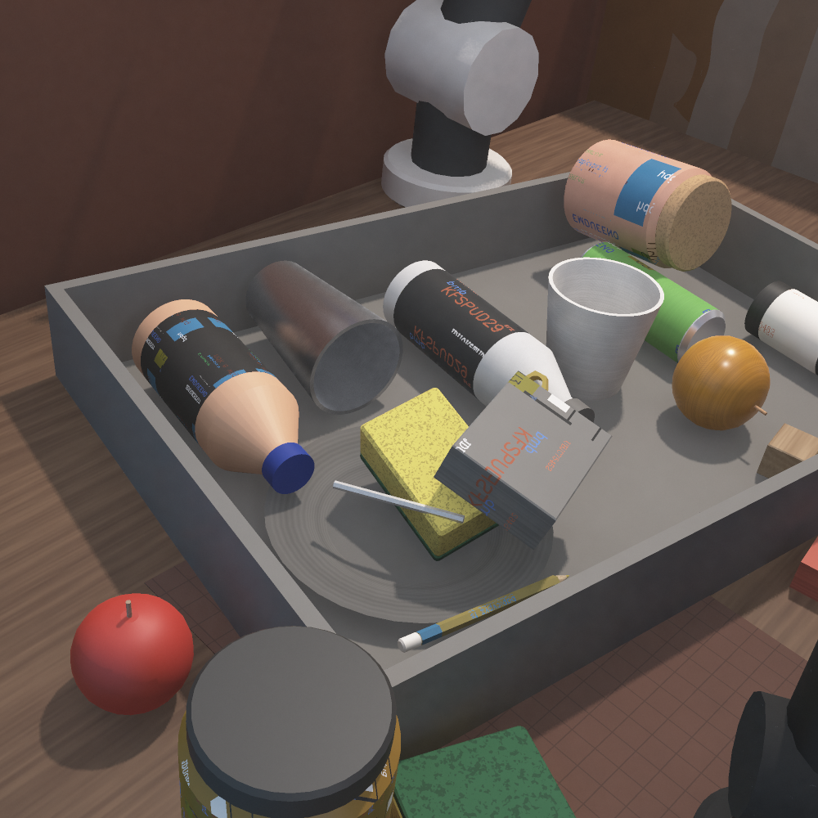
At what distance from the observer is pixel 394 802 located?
465 millimetres

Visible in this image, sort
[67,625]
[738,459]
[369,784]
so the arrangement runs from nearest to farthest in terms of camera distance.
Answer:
[369,784] < [67,625] < [738,459]

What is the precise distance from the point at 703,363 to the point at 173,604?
1.320ft

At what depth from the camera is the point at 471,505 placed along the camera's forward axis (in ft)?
1.96

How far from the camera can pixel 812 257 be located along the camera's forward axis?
874 mm

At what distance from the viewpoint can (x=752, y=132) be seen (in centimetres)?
121.7

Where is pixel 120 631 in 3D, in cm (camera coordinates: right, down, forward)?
(-13.9, 10.7, 49.0)

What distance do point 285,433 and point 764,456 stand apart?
1.115 ft

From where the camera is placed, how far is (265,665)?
40.0 cm

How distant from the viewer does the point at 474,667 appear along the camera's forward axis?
492 millimetres

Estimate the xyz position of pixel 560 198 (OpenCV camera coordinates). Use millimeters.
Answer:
(142, -197, 947)

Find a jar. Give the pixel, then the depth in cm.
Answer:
(289, 730), 37.7 cm

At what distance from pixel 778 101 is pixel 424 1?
1.534ft

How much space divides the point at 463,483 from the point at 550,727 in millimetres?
139

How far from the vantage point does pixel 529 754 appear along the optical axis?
48.4 cm

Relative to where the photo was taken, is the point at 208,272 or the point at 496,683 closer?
the point at 496,683

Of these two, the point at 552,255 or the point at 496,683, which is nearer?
the point at 496,683

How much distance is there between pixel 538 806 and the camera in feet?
1.52
